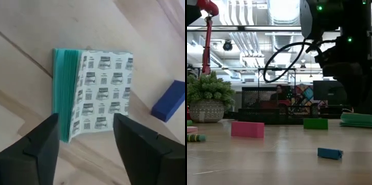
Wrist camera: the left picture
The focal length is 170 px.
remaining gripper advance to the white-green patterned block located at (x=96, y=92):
49 millimeters.
